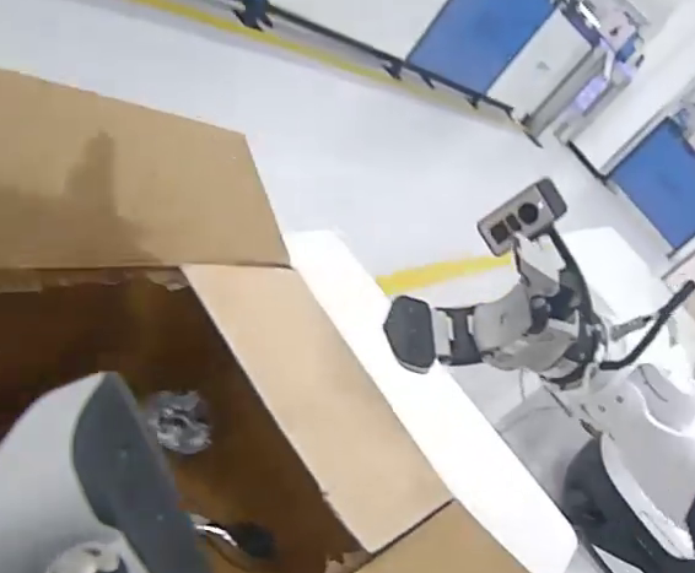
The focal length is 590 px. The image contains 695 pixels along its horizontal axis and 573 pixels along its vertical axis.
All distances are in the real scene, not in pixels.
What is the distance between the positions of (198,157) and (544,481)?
1946 mm

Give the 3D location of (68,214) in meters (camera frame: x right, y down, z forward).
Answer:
(-0.163, -0.041, 0.376)

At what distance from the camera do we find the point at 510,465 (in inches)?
32.06

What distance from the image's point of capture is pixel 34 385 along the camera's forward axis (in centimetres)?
42.3

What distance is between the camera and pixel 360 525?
340mm

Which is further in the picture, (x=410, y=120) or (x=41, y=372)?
(x=410, y=120)

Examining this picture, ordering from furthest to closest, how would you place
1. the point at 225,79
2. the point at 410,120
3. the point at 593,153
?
1. the point at 593,153
2. the point at 410,120
3. the point at 225,79

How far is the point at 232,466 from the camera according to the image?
0.494 metres

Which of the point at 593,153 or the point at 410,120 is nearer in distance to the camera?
the point at 410,120

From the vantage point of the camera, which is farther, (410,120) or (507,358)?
(410,120)

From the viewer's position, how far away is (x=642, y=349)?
429mm

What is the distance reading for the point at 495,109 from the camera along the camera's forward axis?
5.767 m

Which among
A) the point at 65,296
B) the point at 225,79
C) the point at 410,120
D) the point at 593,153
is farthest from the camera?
the point at 593,153

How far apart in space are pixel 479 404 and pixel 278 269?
1802mm

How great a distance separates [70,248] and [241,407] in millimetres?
187

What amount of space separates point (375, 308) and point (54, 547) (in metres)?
0.800

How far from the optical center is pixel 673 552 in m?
1.639

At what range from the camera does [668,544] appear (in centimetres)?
165.2

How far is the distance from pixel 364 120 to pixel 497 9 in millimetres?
1738

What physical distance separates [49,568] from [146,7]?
2.988 meters

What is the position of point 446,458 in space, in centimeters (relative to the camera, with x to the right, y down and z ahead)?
(13.0, 22.5, 74.3)

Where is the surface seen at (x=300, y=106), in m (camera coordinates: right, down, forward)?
(-0.217, -0.862, 3.078)

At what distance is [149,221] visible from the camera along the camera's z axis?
0.416 meters
